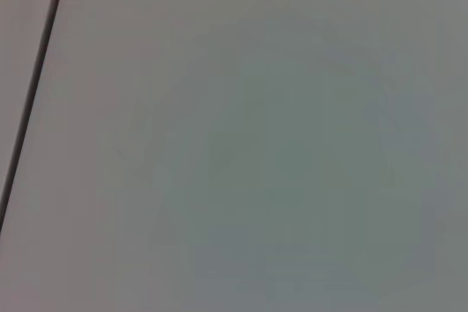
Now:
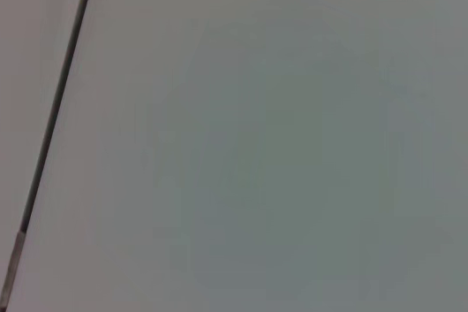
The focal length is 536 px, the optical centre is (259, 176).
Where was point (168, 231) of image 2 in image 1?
[145, 231]
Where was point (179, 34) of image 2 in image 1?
[156, 29]
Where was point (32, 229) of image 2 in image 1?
[6, 229]
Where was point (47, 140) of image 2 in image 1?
[20, 138]
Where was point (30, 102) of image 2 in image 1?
[2, 99]
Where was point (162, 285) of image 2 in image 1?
[139, 286]
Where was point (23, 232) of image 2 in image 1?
out of view
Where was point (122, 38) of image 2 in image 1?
[97, 33]
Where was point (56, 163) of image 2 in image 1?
[30, 162]
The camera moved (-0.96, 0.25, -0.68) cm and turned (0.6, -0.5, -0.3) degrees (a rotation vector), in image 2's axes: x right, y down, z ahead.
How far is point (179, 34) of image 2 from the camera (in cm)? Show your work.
Match in image 1: (156, 29)
Lens distortion: small
Corrected for the turn = (156, 29) rotated by (-0.6, 0.5, 0.3) degrees = (162, 35)
Parallax in x = 162 − 179 = -17 px
Pixels from centre = 162 − 259 = -97 px
Depth = (focal length × move right − pixels from centre × move ahead) / parallax = (536 × (-0.96) − (-97) × (-0.68)) / (-17) = (-514.56 − 65.96) / (-17) = -580.52 / (-17) = 34.1 cm
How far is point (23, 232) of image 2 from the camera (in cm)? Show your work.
Match in image 1: out of view, so can't triangulate
Estimated depth ≈ 34.4 cm
